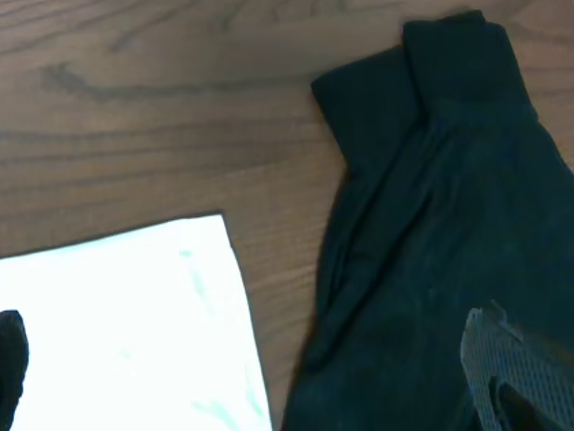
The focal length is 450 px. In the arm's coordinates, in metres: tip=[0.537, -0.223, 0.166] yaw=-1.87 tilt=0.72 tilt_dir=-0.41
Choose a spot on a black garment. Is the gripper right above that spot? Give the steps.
Black garment: at (450, 214)
Going straight down, the gripper lands at: (212, 324)
Offset right in the image: about 0.152 m
Offset up in the image: about 0.068 m
Image right, in the arm's axes = (cos(yaw), sin(yaw)) = (cos(-1.87), sin(-1.87)) = (-0.295, -0.956)
Image up, in the arm's axes = (-sin(yaw), cos(yaw)) = (0.956, -0.295)
Move = offset right * image right + offset up * image up = 0.152 * (-0.295, -0.956) + 0.068 * (0.956, -0.295) = (0.020, -0.165) m
Target = tip + move = (0.537, -0.223) + (0.020, -0.165) = (0.557, -0.388) m
Distance to move = sqrt(0.020^2 + (-0.165)^2) = 0.166 m
Lined up (within 0.02 m)? 0.166 >= 0.02, so no
